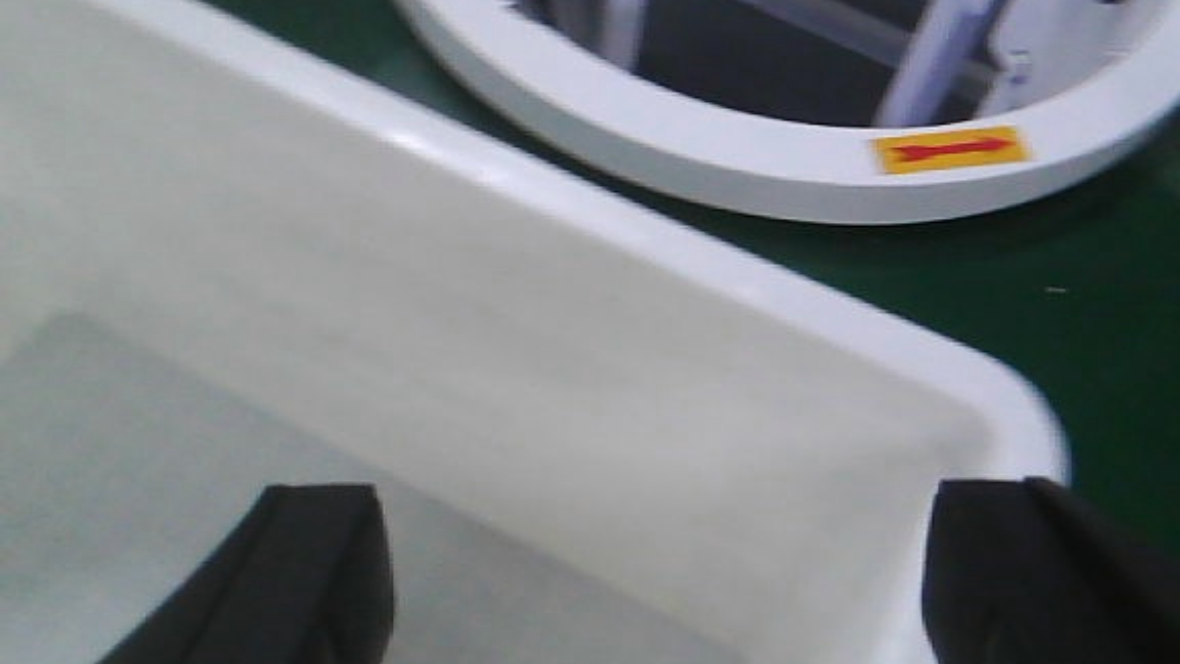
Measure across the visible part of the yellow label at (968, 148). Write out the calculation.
Actual span ≈ 8.0 cm
Endpoints: (878, 157), (1027, 143)
Span in the image = √((1027 − 878)² + (157 − 143)²) = 150 px
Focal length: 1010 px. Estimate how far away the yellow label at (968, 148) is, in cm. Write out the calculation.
Depth = focal length × actual span ÷ span in the image = 1010 × 8.0 ÷ 150 = 53.9 cm
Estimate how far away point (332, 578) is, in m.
0.088
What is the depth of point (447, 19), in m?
0.534
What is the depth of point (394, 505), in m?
0.426
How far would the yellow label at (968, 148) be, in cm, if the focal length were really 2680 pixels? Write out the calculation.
Depth = focal length × actual span ÷ span in the image = 2680 × 8.0 ÷ 150 = 142.9 cm
